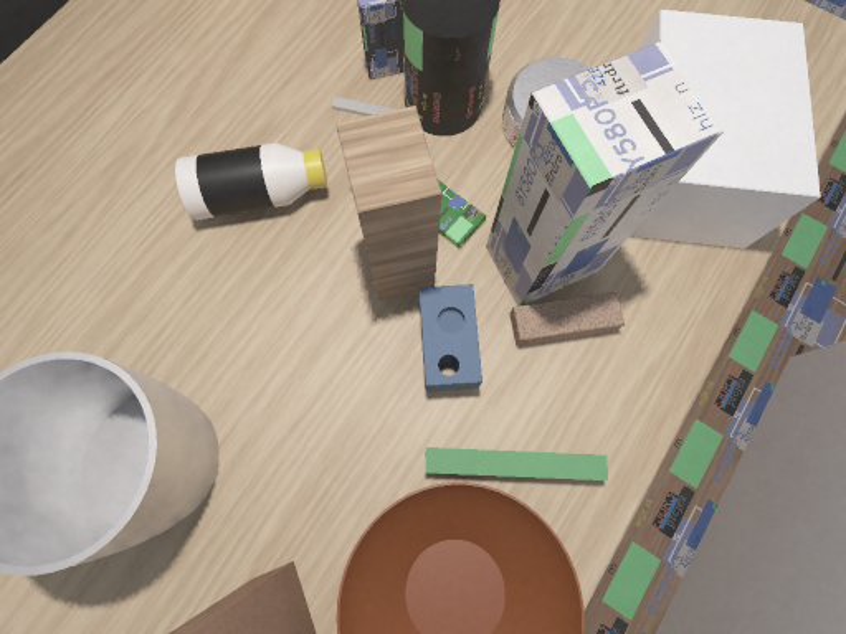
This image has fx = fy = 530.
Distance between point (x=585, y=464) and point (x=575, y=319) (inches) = 4
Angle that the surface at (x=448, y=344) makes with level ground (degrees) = 0
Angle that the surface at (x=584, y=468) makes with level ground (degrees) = 0
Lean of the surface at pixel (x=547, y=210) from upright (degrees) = 0
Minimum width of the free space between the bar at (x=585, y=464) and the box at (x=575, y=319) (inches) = 3
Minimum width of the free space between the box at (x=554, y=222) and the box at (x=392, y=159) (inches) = 2
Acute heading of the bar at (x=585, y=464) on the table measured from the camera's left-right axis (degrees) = 2
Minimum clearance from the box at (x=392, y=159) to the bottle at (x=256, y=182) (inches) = 2
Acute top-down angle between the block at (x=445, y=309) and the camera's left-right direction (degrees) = 86
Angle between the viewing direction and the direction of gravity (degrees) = 16
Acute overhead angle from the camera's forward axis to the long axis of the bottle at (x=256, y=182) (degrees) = 78
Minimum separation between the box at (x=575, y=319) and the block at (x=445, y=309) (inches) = 1
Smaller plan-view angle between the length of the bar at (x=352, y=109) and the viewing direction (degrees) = 77
